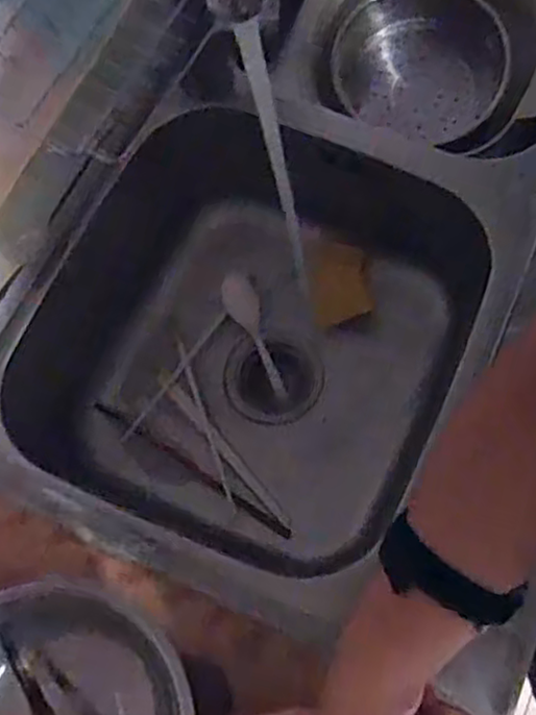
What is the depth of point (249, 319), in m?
0.823
